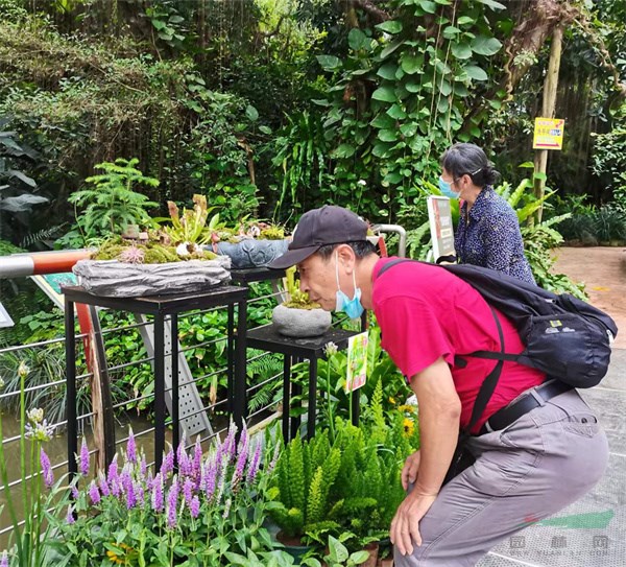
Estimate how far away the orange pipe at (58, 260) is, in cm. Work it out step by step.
Edge pixels: (32, 258), (91, 254)
True span ≈ 18.1 cm
Apparent span = √((91 - 32)² + (258 - 254)²) = 59 px
Focal length ≈ 570 px
Depth = focal length × true span / apparent span = 570 × 18.1 / 59 = 174.9 cm
